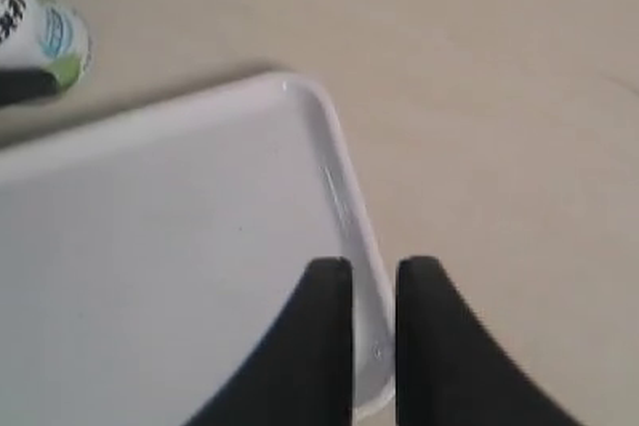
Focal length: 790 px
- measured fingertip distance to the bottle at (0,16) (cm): 30.2
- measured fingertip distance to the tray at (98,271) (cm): 35.1
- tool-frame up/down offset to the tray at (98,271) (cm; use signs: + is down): 16.6
